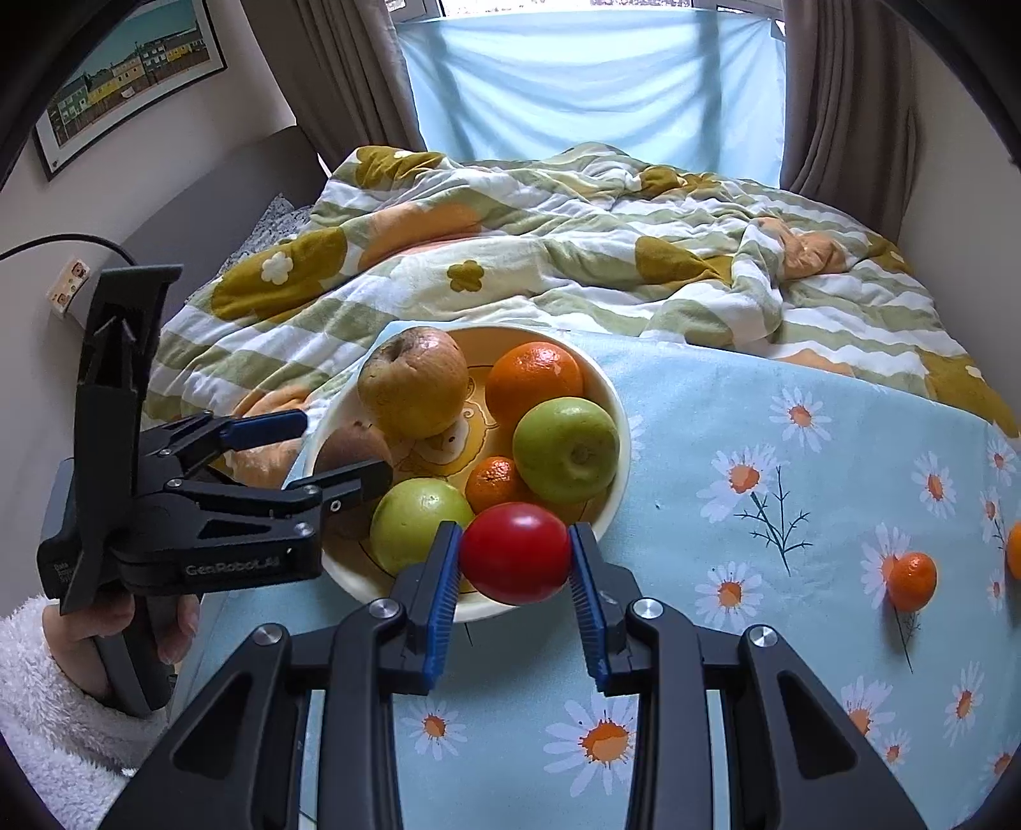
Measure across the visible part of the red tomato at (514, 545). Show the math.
Real size ~ 2.9 cm
Edges: (514, 502), (514, 604)
Size in pixels = 604 - 502 = 102 px
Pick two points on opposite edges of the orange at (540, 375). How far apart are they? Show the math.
Real size ~ 5.7 cm
Edges: (485, 401), (574, 360)
Size in pixels = sqrt((574 - 485)**2 + (401 - 360)**2) = 98 px
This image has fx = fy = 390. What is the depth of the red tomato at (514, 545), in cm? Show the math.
Depth = focal length * real size / size in pixels = 390 * 2.9 / 102 = 11.1 cm
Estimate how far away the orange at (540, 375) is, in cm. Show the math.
Depth = focal length * real size / size in pixels = 390 * 5.7 / 98 = 22.7 cm
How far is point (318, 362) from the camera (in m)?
0.64
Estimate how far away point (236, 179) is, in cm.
83.9
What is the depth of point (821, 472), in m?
0.20
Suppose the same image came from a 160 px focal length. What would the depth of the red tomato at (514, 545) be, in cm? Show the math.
Depth = focal length * real size / size in pixels = 160 * 2.9 / 102 = 4.5 cm
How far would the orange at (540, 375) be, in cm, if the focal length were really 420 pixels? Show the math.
Depth = focal length * real size / size in pixels = 420 * 5.7 / 98 = 24.4 cm
